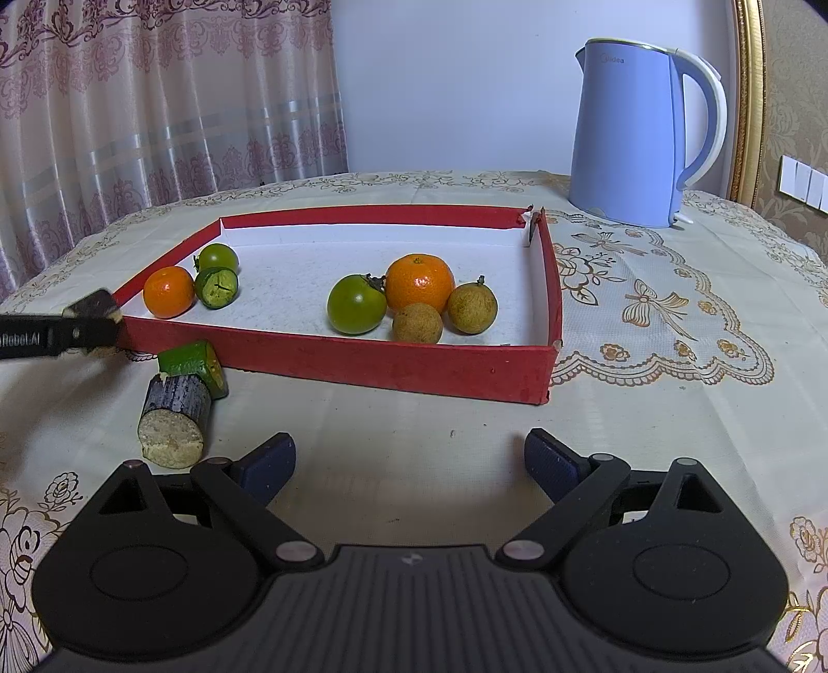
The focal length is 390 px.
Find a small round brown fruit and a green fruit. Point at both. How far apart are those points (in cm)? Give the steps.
Small round brown fruit: pixel (418, 323), depth ≈ 19.4 cm
Green fruit: pixel (357, 305), depth ≈ 20.8 cm
Gap in the image plane ≈ 3.4 cm
Depth gap = 20.8 - 19.4 = 1.4 cm
Total distance = sqrt(gap in the image plane^2 + depth gap^2) = sqrt(3.4^2 + 1.4^2) = 3.7 cm
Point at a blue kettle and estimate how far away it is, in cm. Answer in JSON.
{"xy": [631, 174], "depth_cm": 35.2}
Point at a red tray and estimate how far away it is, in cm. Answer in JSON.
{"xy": [294, 255], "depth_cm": 31.8}
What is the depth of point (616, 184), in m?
0.37
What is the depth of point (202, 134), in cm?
79.6
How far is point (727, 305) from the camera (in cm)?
23.3
